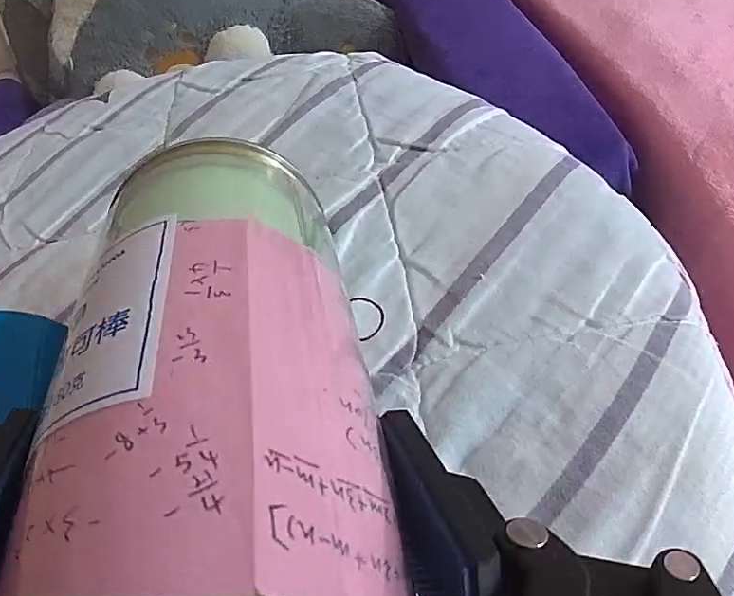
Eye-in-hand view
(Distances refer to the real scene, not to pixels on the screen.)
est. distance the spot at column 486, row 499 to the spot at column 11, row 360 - 14 cm
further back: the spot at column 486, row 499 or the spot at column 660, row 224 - The spot at column 660, row 224
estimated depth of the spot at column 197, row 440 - 8 cm
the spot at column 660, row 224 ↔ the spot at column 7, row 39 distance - 102 cm
